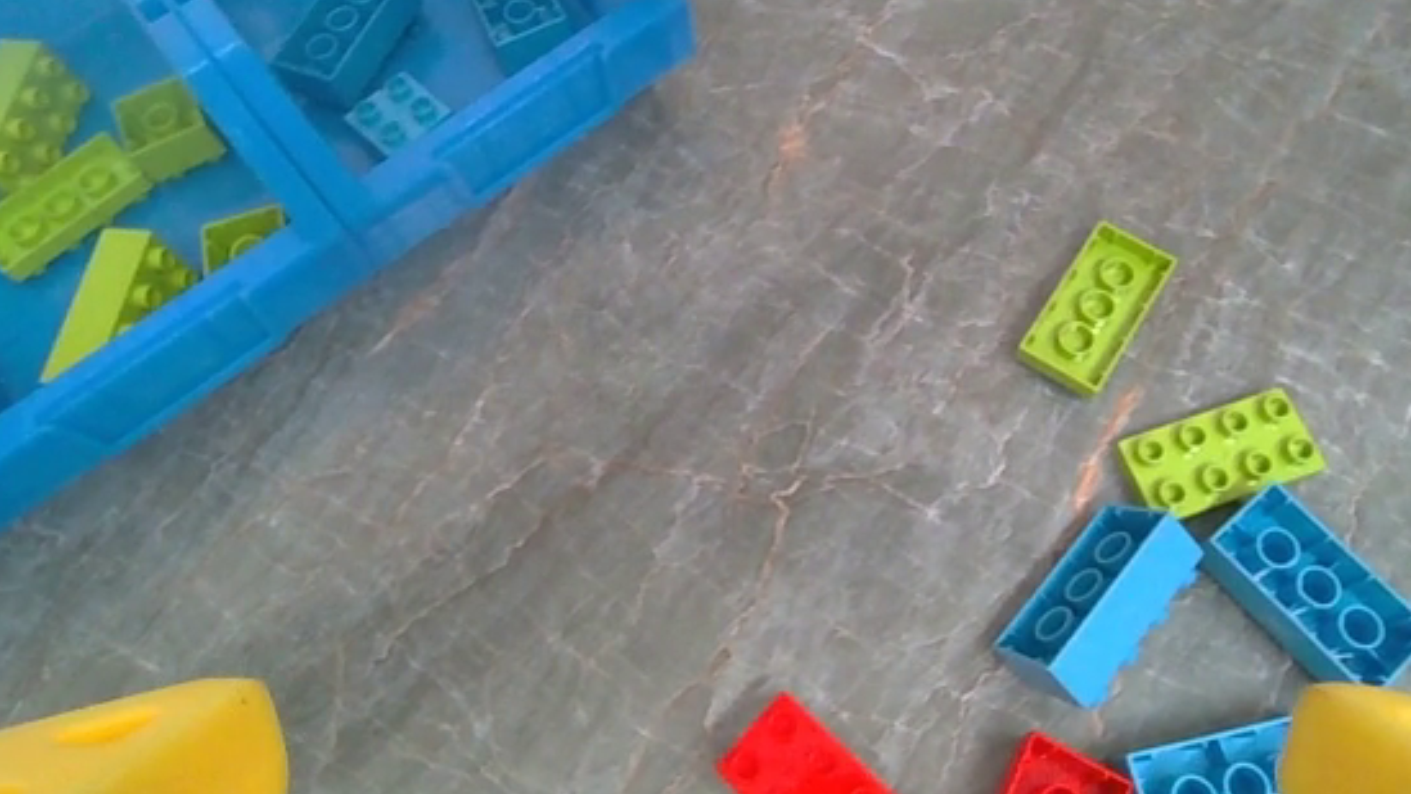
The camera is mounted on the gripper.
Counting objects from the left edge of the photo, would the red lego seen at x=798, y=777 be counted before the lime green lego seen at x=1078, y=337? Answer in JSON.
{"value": "yes"}
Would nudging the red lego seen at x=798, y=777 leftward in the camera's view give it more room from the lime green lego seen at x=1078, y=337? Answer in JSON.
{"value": "yes"}
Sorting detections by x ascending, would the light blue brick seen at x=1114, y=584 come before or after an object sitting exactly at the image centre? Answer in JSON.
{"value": "after"}
